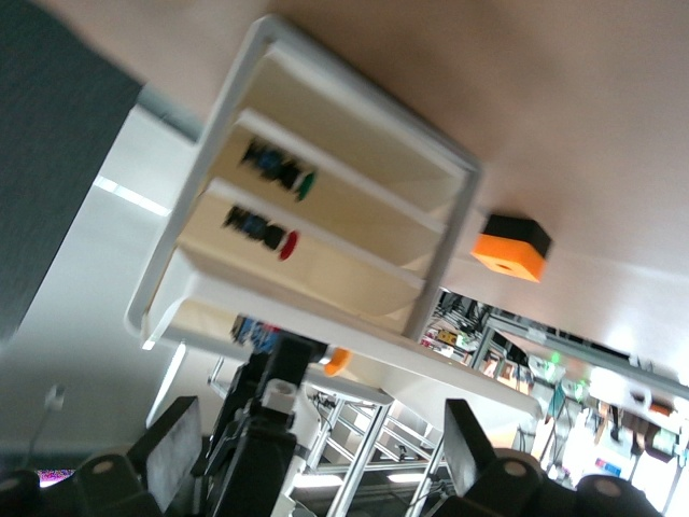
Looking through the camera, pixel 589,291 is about 75.8 centimetres away.
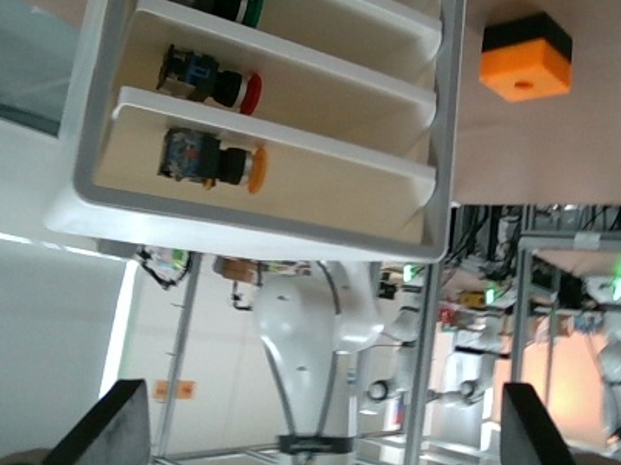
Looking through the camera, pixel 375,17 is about 49.2 centimetres away.
